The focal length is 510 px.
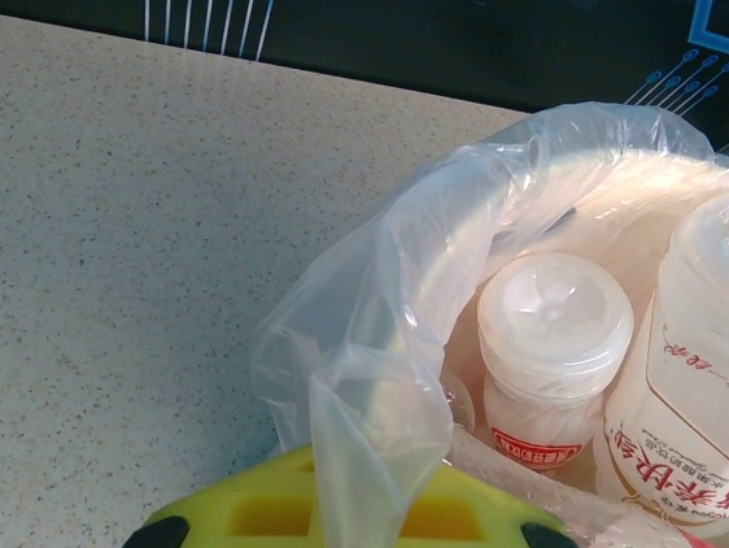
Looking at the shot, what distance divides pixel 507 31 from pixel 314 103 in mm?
229

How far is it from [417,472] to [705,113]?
88.4 centimetres

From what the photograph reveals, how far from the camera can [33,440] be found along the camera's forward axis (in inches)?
12.31

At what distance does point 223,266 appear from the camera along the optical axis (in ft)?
1.365

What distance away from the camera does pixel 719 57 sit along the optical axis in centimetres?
65.5

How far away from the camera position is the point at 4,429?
31.0 cm

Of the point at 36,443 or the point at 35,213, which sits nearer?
the point at 36,443

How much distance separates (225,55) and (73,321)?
320mm

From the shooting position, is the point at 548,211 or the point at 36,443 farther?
the point at 36,443

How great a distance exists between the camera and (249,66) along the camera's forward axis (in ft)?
1.726

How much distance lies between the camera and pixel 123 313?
14.52 inches

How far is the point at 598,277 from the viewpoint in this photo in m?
0.156

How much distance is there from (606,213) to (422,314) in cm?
9.4

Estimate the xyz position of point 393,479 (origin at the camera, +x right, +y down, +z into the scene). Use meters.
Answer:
(0.004, 0.027, 0.065)

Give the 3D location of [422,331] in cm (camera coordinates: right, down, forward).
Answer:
(0.9, 0.9, 8.1)

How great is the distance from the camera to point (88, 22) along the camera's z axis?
46.6 cm

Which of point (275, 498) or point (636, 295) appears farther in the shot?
point (636, 295)

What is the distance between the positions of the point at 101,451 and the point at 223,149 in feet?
0.908

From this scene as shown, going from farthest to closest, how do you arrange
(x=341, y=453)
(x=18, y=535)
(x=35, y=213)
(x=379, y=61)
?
(x=379, y=61), (x=35, y=213), (x=18, y=535), (x=341, y=453)

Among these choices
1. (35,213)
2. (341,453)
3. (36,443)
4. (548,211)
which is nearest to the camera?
(341,453)

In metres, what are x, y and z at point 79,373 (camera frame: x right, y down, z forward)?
(-0.197, 0.069, 0.340)

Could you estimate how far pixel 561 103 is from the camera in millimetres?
681

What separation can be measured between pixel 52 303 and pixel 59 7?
0.938 feet
